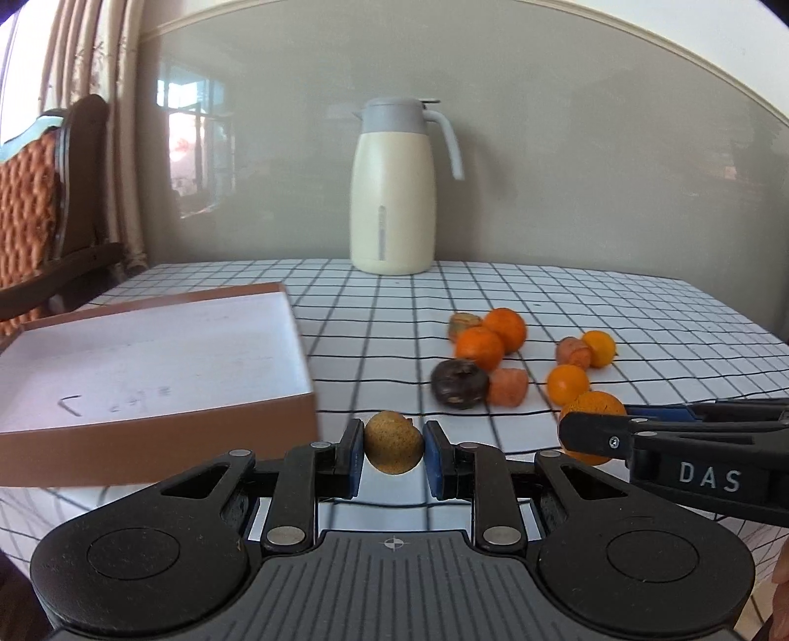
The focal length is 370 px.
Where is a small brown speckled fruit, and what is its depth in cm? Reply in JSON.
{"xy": [393, 442], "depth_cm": 13.1}
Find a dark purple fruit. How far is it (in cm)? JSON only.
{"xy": [458, 383], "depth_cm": 24.4}
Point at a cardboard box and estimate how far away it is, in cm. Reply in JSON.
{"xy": [141, 390], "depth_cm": 24.6}
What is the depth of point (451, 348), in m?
0.34
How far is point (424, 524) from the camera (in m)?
0.16
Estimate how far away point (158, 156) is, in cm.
58.2
